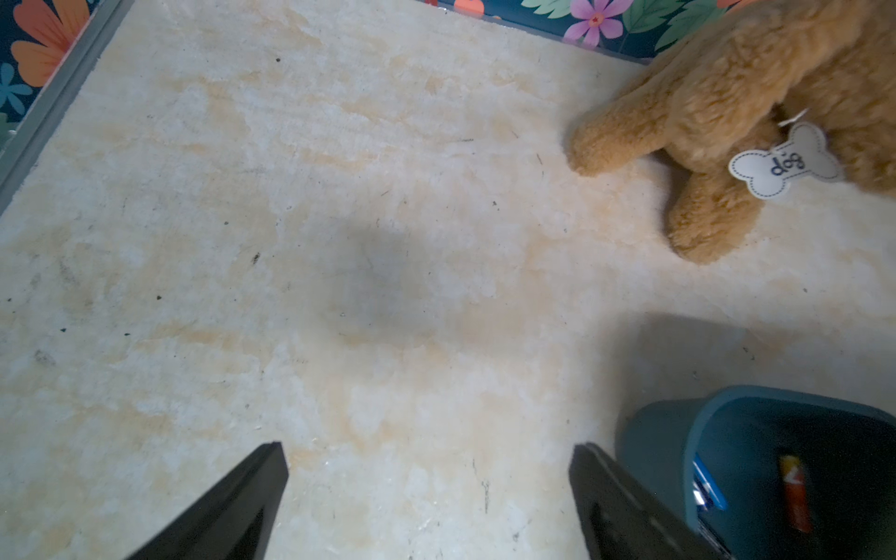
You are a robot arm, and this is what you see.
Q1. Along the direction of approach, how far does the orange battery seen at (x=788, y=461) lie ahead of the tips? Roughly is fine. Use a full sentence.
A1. Measured along the approach axis, the fingertips are short of the orange battery by 78mm.

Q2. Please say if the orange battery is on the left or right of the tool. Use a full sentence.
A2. The orange battery is positioned to the gripper's right.

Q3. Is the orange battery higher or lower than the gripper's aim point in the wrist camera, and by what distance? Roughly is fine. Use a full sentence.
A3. The up/down offset of the orange battery from the tool axis, in the end effector's frame, is 115mm down.

